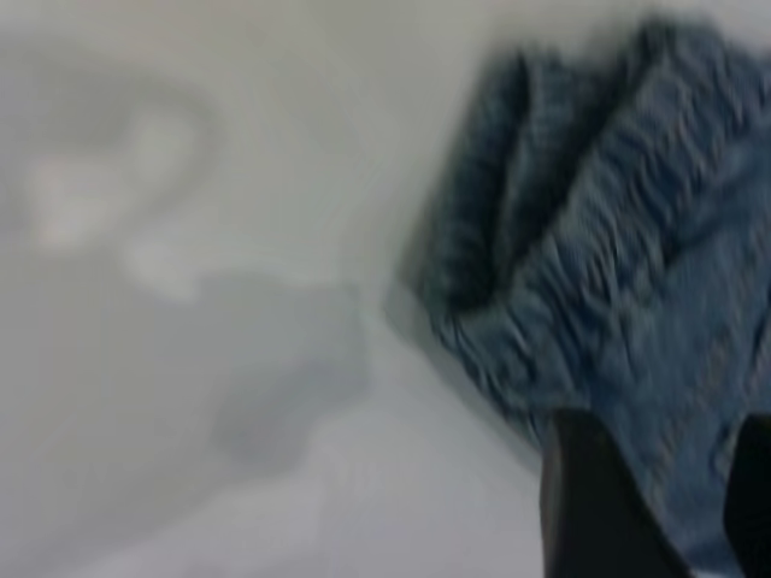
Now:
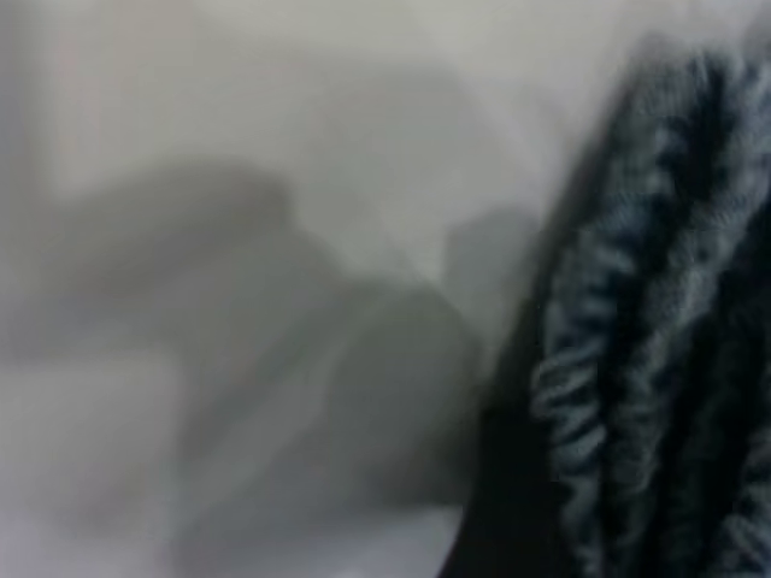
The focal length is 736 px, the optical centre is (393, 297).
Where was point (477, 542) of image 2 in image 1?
on the gripper
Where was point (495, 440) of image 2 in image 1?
on the gripper
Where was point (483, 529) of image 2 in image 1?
on the gripper
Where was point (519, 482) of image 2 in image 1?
on the gripper
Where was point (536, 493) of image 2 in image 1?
on the gripper
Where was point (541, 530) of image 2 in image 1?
on the gripper
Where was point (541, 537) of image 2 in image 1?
on the gripper
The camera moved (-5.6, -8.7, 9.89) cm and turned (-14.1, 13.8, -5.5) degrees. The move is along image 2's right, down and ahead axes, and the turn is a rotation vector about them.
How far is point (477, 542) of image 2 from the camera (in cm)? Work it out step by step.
Match in image 1: it moves with the camera, so can't triangulate
Depth by eye ~ 8.6 cm
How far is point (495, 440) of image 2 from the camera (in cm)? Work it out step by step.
Match in image 1: it moves with the camera, so can't triangulate
Depth by eye ~ 11.3 cm
